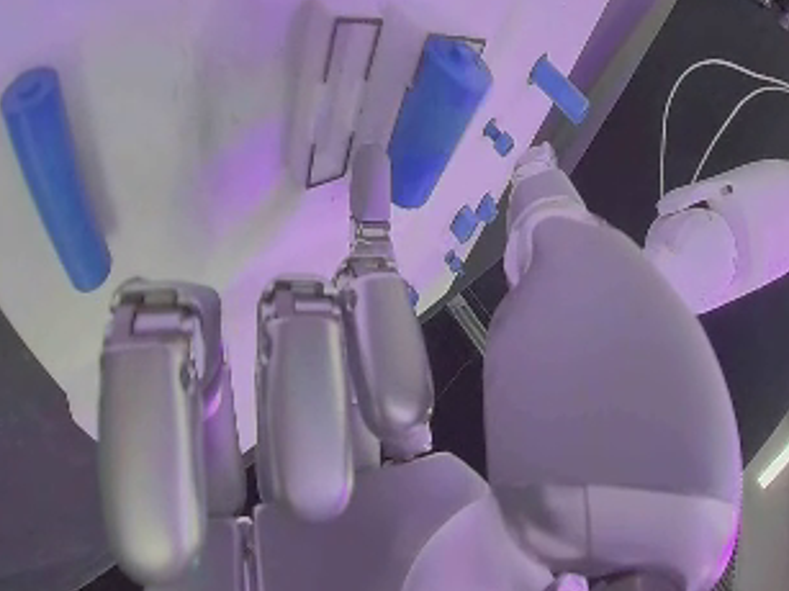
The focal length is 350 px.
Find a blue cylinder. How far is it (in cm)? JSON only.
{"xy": [451, 83], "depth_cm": 11.6}
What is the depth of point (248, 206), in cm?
12.2
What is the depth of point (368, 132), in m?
0.130
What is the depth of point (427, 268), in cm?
32.2
